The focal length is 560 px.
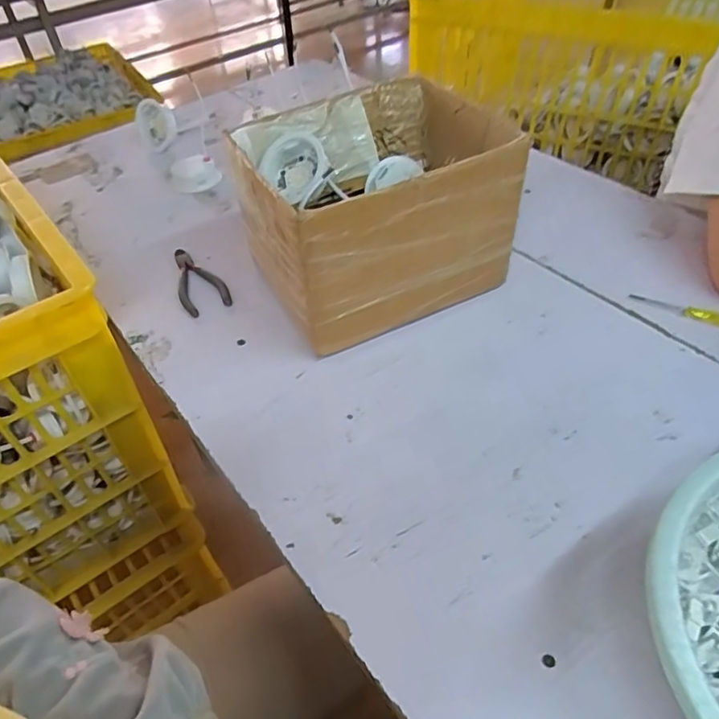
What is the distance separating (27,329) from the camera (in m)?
0.518

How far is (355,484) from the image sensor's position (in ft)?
1.457

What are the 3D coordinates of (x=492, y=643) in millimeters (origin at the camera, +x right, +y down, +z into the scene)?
(85, 183, 353)

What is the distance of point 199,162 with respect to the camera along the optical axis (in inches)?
31.99

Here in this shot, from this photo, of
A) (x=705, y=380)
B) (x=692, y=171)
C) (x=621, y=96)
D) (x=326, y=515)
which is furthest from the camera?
(x=621, y=96)

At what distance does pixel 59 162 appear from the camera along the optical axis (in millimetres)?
904

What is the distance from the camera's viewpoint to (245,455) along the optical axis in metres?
0.471

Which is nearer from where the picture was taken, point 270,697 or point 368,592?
point 368,592

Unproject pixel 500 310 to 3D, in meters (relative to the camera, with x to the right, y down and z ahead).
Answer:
(0.145, -0.049, 0.587)

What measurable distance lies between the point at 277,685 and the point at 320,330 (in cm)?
34.4

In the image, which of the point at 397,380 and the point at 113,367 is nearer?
the point at 397,380

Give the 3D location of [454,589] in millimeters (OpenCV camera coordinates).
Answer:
(65, 158, 378)

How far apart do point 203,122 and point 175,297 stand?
1.659 ft

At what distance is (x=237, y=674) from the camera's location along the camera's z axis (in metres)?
0.506

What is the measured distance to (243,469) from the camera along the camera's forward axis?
1.511 ft

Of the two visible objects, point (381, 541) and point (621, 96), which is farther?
point (621, 96)

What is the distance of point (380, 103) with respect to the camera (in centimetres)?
61.3

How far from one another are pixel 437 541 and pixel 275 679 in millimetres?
252

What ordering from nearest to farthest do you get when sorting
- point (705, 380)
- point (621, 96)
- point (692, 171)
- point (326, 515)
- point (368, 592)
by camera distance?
point (368, 592) < point (326, 515) < point (705, 380) < point (692, 171) < point (621, 96)

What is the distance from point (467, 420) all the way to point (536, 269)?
232 mm

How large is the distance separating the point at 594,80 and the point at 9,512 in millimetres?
1277

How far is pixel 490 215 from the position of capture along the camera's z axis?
20.79 inches

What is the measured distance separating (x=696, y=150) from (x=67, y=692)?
2.389ft
